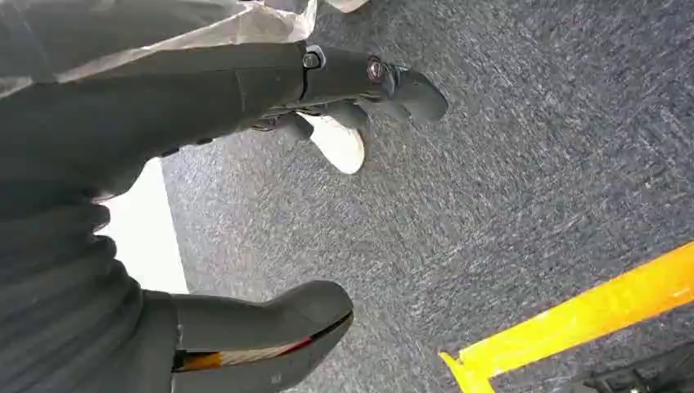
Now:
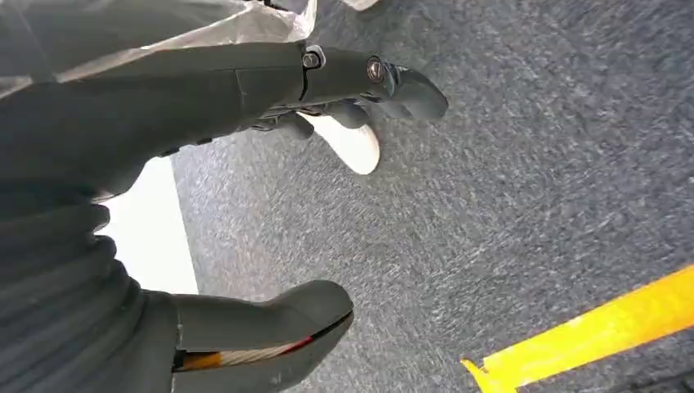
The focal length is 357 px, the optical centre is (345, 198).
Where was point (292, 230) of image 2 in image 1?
[279, 226]
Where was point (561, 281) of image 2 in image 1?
[530, 278]
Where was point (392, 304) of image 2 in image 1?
[374, 299]
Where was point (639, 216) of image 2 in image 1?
[601, 218]
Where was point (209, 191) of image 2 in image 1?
[197, 187]
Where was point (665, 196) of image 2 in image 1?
[624, 199]
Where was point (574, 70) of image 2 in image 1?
[546, 79]
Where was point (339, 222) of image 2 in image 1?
[324, 219]
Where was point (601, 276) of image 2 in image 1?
[567, 273]
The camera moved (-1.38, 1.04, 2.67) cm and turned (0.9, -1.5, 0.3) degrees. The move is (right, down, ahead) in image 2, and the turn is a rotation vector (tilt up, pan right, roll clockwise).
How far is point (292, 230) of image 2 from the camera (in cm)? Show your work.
Same point in image 1: (279, 226)
Lens distortion: small
Without the rotation = (279, 226) rotated by (-0.9, 1.5, -0.3) degrees = (289, 232)
Disparity in x = 289 - 292 = -3 px, too small to triangulate
Depth ~ 107.3 cm
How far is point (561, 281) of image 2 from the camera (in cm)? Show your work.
Same point in image 1: (530, 278)
Lens distortion: small
Without the rotation = (530, 278) rotated by (-0.9, 1.5, -0.3) degrees = (543, 284)
Disparity in x = 543 - 561 = -18 px
Pixels from centre = 543 - 345 = 198 px
Depth = (focal length * move right - pixels from centre * move ahead) / disparity = (357 * (-1.38) - 198 * 2.67) / (-18) = (-492.66 - 528.66) / (-18) = -1021.32 / (-18) = 56.7 cm
